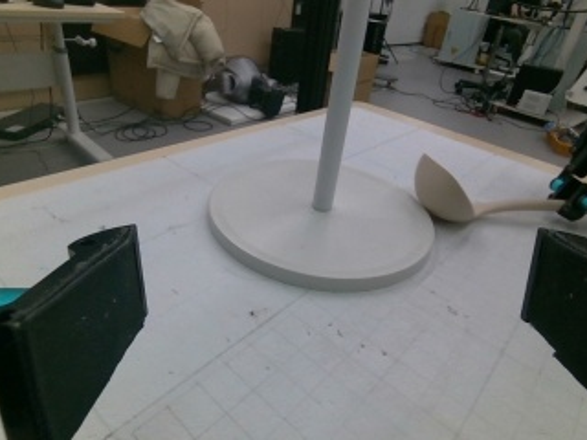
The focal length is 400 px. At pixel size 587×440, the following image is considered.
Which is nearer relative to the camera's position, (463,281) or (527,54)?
(463,281)

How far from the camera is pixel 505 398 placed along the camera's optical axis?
0.231 metres

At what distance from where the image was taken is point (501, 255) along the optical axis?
36.0 cm

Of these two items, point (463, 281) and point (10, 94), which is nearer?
point (463, 281)

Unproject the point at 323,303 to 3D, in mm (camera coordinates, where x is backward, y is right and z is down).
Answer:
(-280, 21, 59)

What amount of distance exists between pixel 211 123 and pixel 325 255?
2.116 meters

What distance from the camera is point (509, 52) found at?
3.937 metres

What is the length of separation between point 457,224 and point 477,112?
10.865 feet

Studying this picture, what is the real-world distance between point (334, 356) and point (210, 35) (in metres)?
2.081

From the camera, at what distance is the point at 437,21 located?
4.601 meters

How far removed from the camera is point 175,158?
1.471ft

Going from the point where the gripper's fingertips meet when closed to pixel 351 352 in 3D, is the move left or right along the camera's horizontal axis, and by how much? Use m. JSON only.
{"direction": "right", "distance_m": 0.025}

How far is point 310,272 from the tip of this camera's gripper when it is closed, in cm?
17.9

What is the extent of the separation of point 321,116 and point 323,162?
323 millimetres

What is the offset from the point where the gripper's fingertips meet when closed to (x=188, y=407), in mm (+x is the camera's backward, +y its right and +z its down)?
(-90, -64, 90)

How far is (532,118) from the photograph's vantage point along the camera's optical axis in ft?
10.873

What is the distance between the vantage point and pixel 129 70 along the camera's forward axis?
7.313ft

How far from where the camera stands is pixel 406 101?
3.281 meters

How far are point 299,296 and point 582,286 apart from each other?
0.217 m

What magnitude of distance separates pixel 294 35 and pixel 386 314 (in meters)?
3.121

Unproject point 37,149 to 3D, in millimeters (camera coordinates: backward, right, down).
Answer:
(-1744, -1136, -314)

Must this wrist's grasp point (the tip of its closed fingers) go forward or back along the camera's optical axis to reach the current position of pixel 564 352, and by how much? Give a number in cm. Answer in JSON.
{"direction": "back", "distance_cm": 3.2}

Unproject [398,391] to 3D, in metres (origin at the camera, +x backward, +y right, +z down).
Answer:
(-0.226, 0.060, 0.098)

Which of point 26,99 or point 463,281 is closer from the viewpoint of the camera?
point 463,281

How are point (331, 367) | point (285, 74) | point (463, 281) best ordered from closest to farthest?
point (331, 367) → point (463, 281) → point (285, 74)

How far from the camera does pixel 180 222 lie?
1.130 ft

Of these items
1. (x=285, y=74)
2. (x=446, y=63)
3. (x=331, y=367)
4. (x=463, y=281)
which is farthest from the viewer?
(x=446, y=63)
